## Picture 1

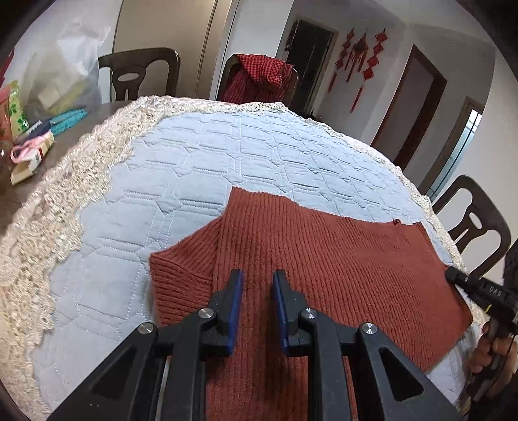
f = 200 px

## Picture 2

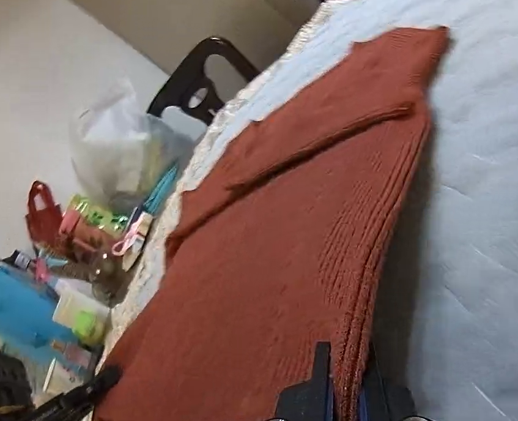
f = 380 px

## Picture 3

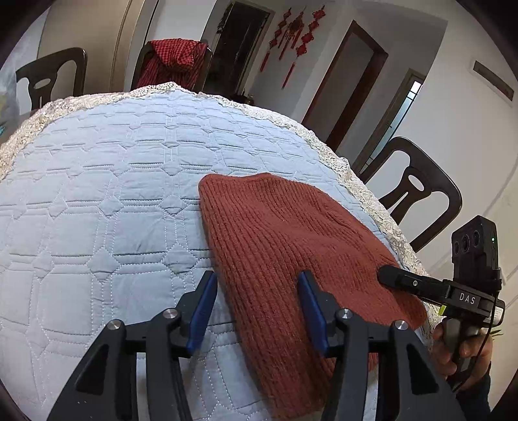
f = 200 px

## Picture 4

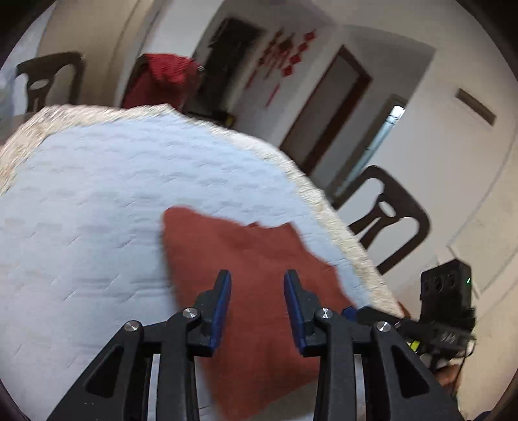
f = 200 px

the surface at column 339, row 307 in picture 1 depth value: 4.9 inches
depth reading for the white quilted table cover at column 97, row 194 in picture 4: 7.6 inches
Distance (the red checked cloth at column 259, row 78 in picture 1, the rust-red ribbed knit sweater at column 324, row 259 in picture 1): 36.8 inches
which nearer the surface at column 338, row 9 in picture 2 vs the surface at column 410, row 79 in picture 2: The surface at column 410, row 79 in picture 2
